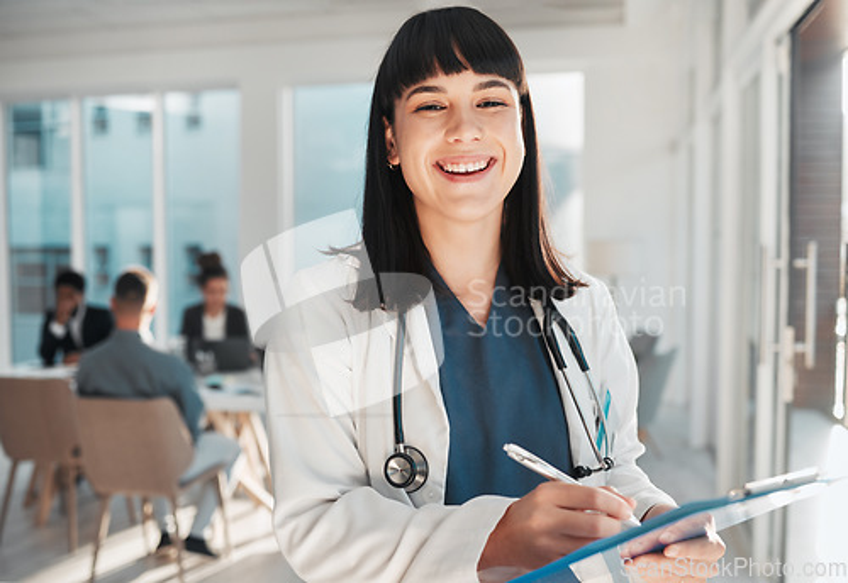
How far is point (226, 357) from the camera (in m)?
3.385
